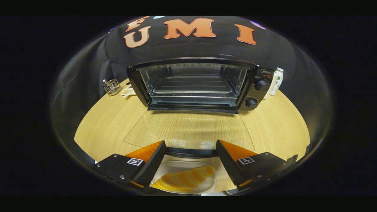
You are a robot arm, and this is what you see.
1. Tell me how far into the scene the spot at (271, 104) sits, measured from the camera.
11.7 inches
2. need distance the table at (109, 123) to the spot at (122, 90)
13.3 inches
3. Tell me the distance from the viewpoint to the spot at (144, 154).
3.8 inches
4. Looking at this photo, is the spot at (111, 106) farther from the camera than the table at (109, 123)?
yes
